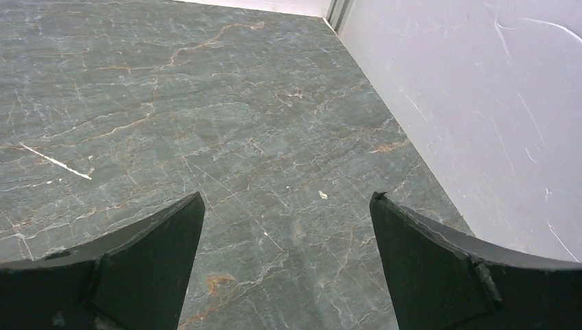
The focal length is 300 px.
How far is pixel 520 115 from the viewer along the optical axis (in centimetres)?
29.0

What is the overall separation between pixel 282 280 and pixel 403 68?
13.77 inches

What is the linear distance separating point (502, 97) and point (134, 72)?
0.40m

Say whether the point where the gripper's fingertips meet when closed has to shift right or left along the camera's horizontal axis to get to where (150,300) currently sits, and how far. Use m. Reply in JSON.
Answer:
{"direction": "left", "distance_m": 0.042}

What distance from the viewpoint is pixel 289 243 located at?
0.24 meters

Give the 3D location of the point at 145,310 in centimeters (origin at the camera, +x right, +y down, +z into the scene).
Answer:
(-4.4, 4.4, 8.9)

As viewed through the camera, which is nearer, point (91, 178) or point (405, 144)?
point (91, 178)

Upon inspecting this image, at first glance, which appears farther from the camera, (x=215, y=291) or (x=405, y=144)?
(x=405, y=144)

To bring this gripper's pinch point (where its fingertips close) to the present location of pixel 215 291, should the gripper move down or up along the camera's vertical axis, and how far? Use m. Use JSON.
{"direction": "down", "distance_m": 0.071}

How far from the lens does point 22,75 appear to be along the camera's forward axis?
0.29 m

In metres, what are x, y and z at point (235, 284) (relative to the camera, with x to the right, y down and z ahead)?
(-0.039, 0.086, 0.213)

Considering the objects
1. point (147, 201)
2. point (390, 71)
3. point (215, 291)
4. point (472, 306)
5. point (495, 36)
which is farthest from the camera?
point (390, 71)

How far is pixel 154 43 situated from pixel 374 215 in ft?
1.18

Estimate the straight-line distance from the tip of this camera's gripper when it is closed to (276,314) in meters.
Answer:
0.10

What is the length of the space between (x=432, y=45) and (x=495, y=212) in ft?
0.72

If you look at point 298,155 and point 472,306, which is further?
point 298,155

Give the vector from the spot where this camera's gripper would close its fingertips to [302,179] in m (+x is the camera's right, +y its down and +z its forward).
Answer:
(0.014, -0.004, 0.141)

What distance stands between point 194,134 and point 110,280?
23.5 centimetres

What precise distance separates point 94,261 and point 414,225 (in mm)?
92

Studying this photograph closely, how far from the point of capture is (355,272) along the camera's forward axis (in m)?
0.24

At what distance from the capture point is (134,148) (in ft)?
0.87

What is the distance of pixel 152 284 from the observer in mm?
94

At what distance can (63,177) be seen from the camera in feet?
0.76

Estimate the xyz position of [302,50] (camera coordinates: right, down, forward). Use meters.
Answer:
(0.019, -0.176, 0.451)

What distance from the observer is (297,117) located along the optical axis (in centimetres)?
34.7

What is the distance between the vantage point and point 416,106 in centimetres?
40.8

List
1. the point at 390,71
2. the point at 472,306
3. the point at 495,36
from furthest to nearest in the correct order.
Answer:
the point at 390,71 → the point at 495,36 → the point at 472,306
